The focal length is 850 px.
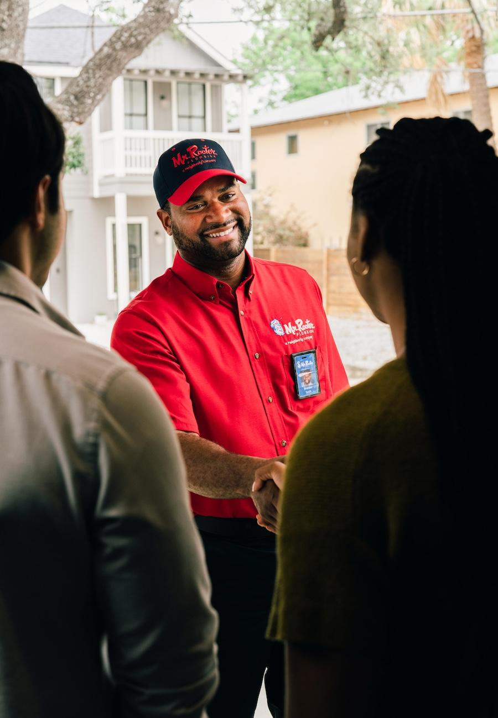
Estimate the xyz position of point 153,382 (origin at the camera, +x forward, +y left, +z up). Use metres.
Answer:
(2.09, 0.23, -0.06)

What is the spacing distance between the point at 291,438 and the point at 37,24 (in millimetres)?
17107

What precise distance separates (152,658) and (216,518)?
112cm

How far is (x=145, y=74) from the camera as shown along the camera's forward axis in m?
16.1

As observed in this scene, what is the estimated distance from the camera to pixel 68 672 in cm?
101

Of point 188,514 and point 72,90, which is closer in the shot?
point 188,514

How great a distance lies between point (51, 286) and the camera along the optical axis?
16.6m

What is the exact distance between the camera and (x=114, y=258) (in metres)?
17.0

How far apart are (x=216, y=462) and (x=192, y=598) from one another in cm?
99

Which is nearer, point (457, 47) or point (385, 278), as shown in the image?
point (385, 278)

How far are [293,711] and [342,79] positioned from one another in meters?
23.5

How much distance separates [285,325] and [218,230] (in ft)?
1.04

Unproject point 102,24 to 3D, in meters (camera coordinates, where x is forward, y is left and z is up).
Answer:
(17.06, 2.93, 6.72)

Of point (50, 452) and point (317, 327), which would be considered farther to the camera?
point (317, 327)

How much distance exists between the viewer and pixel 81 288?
53.8ft

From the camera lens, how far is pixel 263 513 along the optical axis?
189 cm

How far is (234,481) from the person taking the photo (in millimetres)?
2008

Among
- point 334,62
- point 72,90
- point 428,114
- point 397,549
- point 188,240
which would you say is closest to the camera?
point 397,549

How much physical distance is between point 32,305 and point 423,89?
1939cm

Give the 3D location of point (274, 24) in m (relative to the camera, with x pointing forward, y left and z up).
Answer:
(20.48, -0.62, 8.06)

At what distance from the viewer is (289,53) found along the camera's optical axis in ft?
88.1

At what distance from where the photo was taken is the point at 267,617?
213cm

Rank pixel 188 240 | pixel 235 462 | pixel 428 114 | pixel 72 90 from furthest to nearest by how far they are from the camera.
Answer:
pixel 428 114 > pixel 72 90 > pixel 188 240 > pixel 235 462
